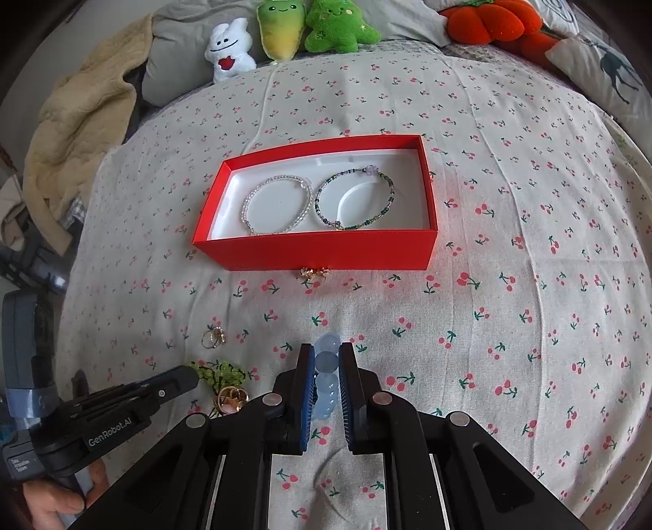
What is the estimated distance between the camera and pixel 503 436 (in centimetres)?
11.7

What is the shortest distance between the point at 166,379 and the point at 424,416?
16.4cm

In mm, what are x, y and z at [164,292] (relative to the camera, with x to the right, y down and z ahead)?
(-168, 6, 220)

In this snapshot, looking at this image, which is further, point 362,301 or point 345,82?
point 345,82

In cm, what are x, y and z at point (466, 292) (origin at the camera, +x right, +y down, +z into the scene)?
(10.1, 0.4, 16.3)

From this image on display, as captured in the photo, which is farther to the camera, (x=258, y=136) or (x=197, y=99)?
(x=197, y=99)

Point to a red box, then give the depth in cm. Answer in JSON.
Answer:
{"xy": [318, 248], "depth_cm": 16.7}

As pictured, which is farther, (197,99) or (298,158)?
(197,99)

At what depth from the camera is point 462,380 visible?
14.1 cm

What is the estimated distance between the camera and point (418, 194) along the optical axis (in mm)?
159

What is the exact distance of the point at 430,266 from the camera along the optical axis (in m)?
0.182

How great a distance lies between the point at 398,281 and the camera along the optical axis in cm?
18.1

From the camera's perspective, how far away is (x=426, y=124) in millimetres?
238

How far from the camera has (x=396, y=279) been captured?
0.601ft

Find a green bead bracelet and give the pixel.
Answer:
(220, 373)

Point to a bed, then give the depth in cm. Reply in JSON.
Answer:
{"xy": [509, 203], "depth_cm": 17.8}

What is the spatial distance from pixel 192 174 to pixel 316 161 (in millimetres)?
204

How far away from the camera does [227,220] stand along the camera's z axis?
0.652 feet

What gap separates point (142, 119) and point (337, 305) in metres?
0.975

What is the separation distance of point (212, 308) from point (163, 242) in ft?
0.401
